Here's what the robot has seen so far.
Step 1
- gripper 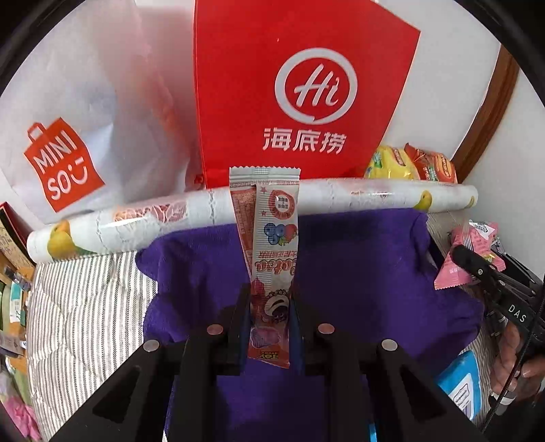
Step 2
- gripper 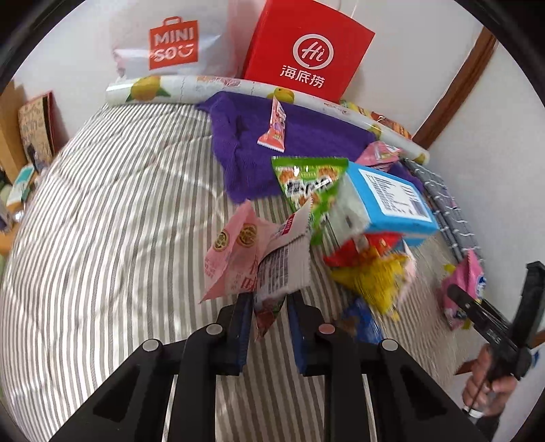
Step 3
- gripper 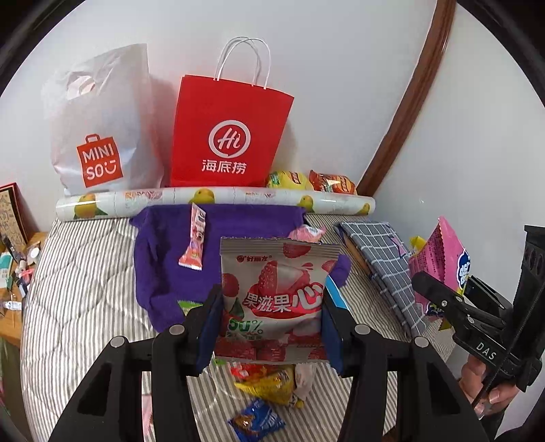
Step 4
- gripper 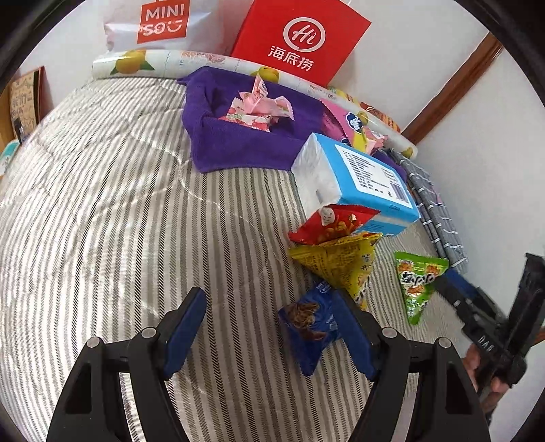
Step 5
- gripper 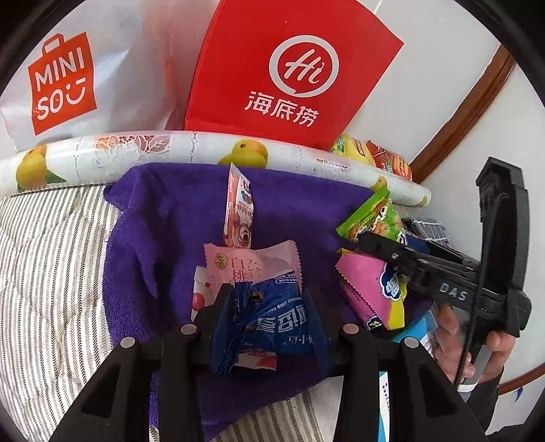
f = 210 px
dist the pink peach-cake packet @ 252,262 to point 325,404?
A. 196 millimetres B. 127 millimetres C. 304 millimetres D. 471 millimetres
B
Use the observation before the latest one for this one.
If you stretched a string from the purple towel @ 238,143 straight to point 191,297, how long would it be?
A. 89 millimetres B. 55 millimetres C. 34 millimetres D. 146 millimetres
D
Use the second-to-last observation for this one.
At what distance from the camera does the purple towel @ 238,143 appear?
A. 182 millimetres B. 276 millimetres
A
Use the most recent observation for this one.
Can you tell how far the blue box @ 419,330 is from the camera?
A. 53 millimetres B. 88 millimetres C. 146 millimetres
C
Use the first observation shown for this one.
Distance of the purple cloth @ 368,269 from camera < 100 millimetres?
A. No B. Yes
A
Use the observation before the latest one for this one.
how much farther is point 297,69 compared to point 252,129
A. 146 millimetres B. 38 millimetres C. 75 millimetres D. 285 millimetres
A
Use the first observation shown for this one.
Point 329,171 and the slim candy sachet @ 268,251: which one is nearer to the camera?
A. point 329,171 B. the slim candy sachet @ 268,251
B
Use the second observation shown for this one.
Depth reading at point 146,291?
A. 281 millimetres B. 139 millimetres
B
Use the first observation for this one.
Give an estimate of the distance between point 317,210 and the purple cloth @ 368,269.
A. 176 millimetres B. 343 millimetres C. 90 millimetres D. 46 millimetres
C
